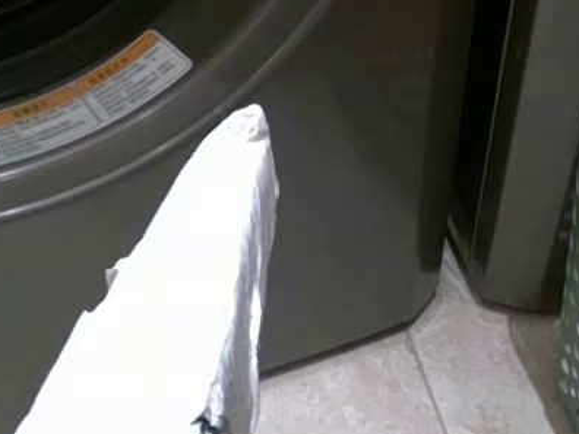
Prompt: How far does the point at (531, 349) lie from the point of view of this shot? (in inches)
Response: ~33.4 in.

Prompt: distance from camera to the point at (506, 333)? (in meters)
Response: ~0.862 m.

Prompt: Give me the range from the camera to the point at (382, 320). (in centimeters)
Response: ~82.6 cm.

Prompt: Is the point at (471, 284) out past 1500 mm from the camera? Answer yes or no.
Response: No.

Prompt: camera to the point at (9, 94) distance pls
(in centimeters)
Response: ~58.0 cm.

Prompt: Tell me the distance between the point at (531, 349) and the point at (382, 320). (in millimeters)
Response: ~141 mm.

